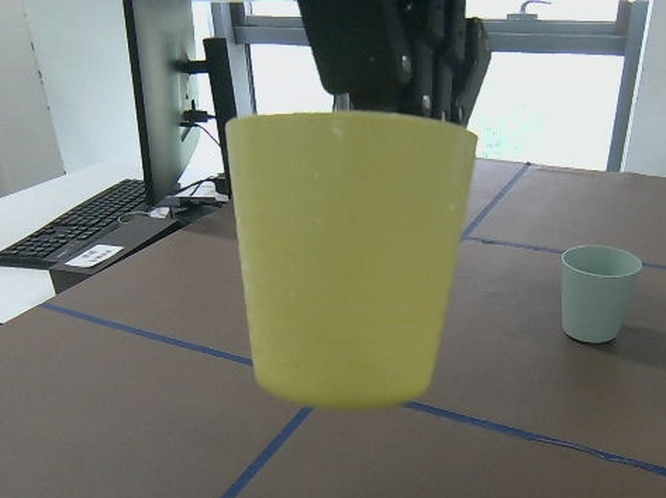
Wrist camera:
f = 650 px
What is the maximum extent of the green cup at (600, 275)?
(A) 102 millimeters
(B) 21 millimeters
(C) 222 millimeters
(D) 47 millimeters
(A) 102 millimeters
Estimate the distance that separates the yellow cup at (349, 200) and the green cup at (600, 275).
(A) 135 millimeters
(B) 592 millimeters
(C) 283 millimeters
(B) 592 millimeters
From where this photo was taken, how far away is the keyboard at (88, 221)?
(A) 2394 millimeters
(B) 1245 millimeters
(B) 1245 millimeters
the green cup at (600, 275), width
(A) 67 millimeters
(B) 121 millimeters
(A) 67 millimeters
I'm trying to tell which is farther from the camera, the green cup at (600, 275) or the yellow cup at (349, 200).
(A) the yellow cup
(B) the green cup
(B) the green cup
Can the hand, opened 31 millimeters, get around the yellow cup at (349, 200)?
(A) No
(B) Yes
(A) No
